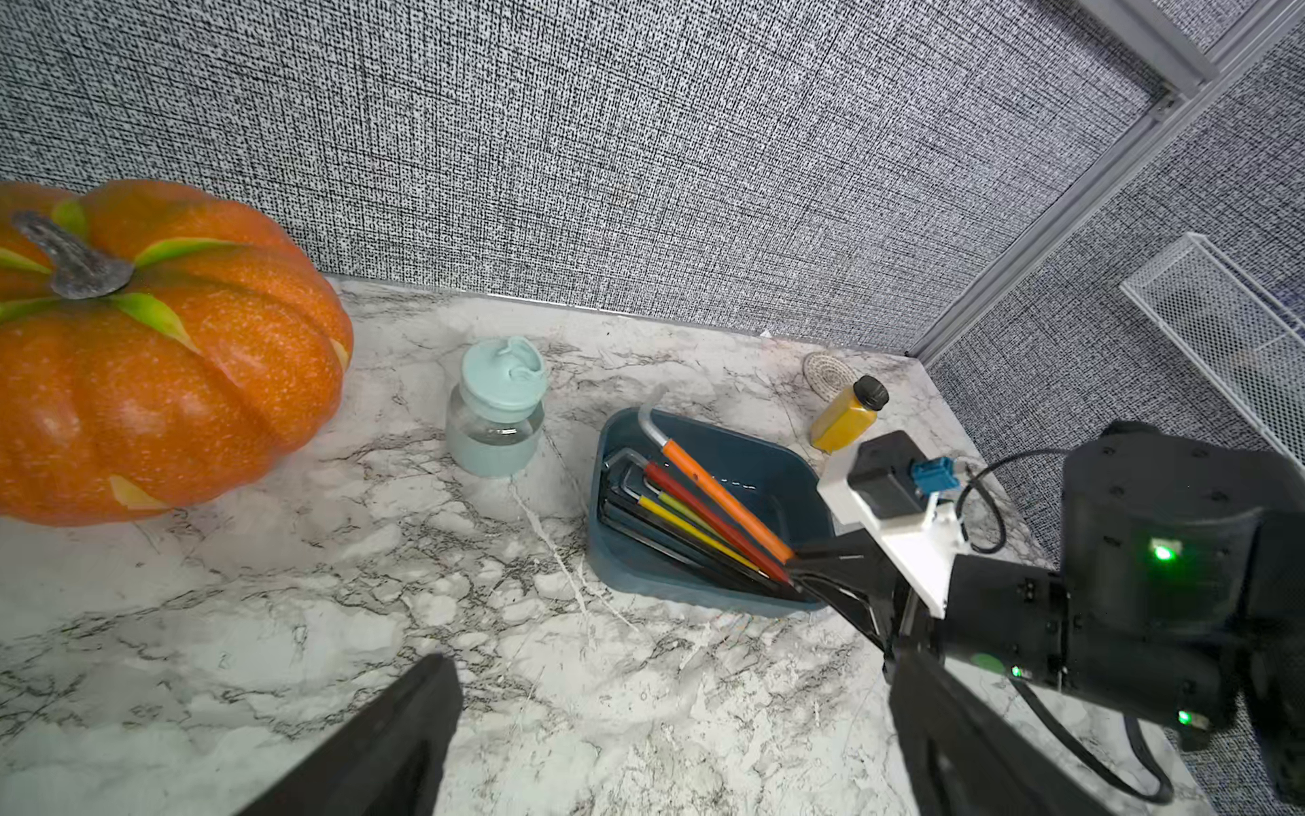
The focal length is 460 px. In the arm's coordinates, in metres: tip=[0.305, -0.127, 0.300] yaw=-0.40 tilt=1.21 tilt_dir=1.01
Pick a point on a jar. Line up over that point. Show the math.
Jar: pixel (497, 417)
Where the gripper would land: (497, 780)
Offset right in the image ≈ -0.057 m
Offset up in the image ≈ 0.205 m
Image right, in the arm's axes = (cos(yaw), sin(yaw)) = (cos(-0.40), sin(-0.40)) = (0.921, -0.389)
Image up, in the arm's axes = (-sin(yaw), cos(yaw)) = (0.389, 0.921)
Move = offset right × image right + offset up × image up = -0.057 × (0.921, -0.389) + 0.205 × (0.389, 0.921) = (0.027, 0.211) m
New position = tip + move = (0.305, -0.127) + (0.027, 0.211) = (0.332, 0.084) m
Distance to move = √(0.027² + 0.211²) = 0.213 m
Lined up before the move (within 0.02 m)? 0.213 ≥ 0.02, so no
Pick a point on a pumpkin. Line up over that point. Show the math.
Pumpkin: pixel (156, 351)
Where the gripper would land: (497, 780)
Offset right in the image ≈ -0.231 m
Offset up in the image ≈ 0.162 m
Image right, in the arm's axes = (cos(yaw), sin(yaw)) = (cos(-0.40), sin(-0.40)) = (0.921, -0.389)
Image up, in the arm's axes = (-sin(yaw), cos(yaw)) = (0.389, 0.921)
Move = offset right × image right + offset up × image up = -0.231 × (0.921, -0.389) + 0.162 × (0.389, 0.921) = (-0.150, 0.239) m
New position = tip + move = (0.305, -0.127) + (-0.150, 0.239) = (0.155, 0.112) m
Distance to move = √((-0.150)² + 0.239²) = 0.282 m
Lined up before the move (within 0.02 m)? 0.282 ≥ 0.02, so no
